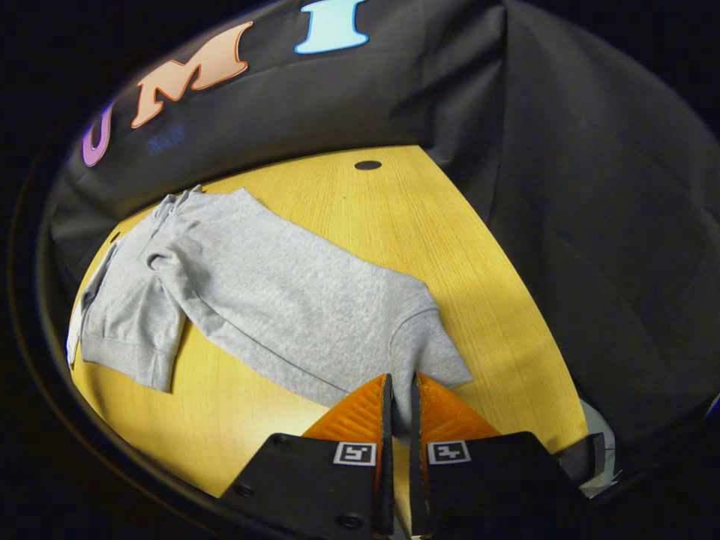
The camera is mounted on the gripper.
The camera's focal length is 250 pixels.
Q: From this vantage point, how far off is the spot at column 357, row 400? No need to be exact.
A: 4 inches
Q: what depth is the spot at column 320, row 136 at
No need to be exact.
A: 21 inches
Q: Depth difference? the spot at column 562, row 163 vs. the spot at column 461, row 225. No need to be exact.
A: 4 inches
